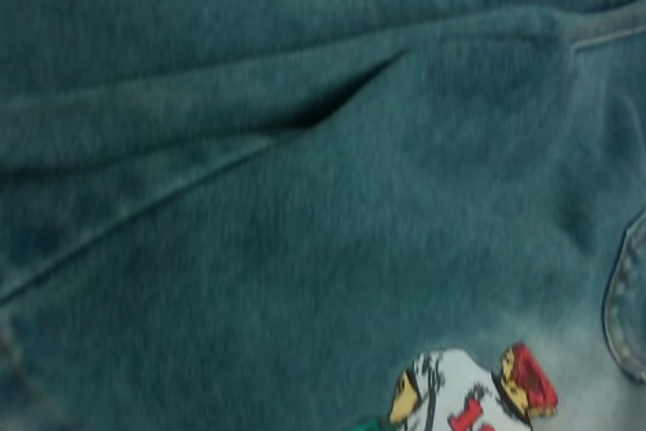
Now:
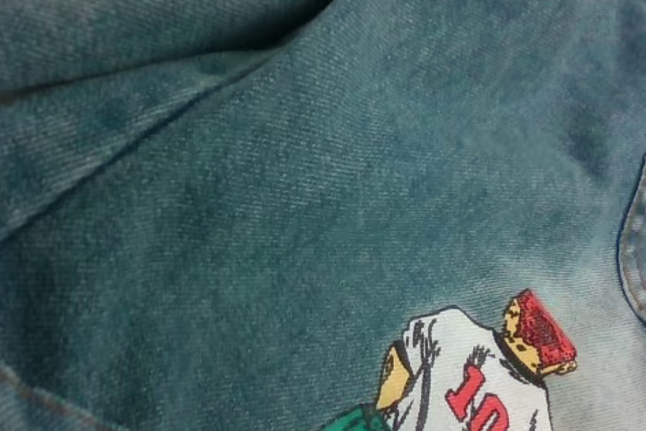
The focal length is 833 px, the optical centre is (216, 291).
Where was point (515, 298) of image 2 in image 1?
[510, 348]
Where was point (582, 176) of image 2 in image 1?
[570, 245]
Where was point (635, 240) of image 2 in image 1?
[618, 304]
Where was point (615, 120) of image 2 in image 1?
[599, 199]
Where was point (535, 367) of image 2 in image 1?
[524, 409]
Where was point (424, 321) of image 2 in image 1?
[432, 356]
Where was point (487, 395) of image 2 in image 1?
[484, 425]
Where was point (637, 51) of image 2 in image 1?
[620, 141]
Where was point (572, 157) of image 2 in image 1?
[561, 228]
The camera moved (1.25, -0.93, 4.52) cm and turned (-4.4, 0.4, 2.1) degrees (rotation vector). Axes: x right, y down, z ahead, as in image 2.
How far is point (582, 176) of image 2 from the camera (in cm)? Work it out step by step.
Same point in image 1: (570, 245)
Lens distortion: small
With the camera's turn undone = (570, 245) rotated by (4.4, -0.4, -2.1) degrees = (563, 168)
Parallax in x = 563 − 582 = -19 px
Pixels from centre = 563 − 216 = 347 px
Depth = (focal length × move right − pixels from centre × move ahead) ÷ parallax = (833 × 1.25 − 347 × 4.52) ÷ (-19) = (1041.25 − 1568.44) ÷ (-19) = -527.19 ÷ (-19) = 27.7 cm
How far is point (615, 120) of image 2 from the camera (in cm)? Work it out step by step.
Same point in image 1: (599, 199)
Lens distortion: small
With the camera's turn undone = (599, 199) rotated by (4.4, -0.4, -2.1) degrees = (592, 120)
Parallax in x = 592 − 615 = -23 px
Pixels from centre = 592 − 216 = 376 px
Depth = (focal length × move right − pixels from centre × move ahead) ÷ parallax = (833 × 1.25 − 376 × 4.52) ÷ (-23) = (1041.25 − 1699.52) ÷ (-23) = -658.27 ÷ (-23) = 28.6 cm
